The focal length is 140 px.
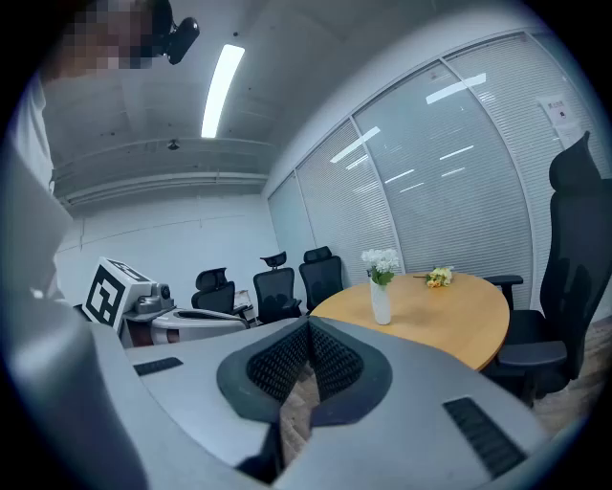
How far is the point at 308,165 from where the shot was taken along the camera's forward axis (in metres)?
1.871

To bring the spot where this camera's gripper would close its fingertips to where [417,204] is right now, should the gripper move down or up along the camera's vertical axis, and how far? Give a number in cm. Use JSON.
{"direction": "up", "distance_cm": 37.2}

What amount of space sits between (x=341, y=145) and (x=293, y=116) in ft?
4.049

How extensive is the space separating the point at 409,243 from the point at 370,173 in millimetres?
748

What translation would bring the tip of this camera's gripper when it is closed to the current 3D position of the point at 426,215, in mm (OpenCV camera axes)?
(951, -273, 848)

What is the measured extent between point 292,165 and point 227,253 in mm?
1902

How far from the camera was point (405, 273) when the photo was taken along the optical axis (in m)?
1.150

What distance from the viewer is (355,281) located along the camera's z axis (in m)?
1.595

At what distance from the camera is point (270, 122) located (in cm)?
223.2

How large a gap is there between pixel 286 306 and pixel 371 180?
4.636ft

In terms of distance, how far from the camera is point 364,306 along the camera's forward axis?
28.88 inches

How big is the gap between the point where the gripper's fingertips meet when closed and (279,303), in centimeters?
152.4

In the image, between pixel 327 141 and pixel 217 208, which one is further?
pixel 217 208

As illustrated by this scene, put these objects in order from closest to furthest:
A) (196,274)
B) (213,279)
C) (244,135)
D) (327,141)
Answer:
(213,279), (327,141), (196,274), (244,135)

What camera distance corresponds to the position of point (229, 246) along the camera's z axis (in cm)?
247.6

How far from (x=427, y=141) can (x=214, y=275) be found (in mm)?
2104

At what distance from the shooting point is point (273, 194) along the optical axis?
106.95 inches

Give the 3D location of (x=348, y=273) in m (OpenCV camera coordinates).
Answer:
(0.472, 0.355, 1.657)

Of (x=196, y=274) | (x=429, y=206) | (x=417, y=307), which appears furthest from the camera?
(x=196, y=274)

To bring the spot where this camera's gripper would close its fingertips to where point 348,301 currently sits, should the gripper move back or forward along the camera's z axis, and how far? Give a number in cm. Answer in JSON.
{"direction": "forward", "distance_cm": 75.7}

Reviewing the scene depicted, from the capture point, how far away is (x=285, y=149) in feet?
7.104

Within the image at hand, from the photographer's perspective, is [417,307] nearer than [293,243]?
Yes

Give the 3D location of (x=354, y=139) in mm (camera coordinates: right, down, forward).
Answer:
(482, -1101, 1297)

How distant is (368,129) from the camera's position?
3.813 ft

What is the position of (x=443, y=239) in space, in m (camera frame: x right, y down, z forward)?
(1.043, -0.028, 0.880)

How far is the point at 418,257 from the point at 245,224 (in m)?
2.771

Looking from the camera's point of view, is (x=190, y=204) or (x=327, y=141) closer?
(x=327, y=141)
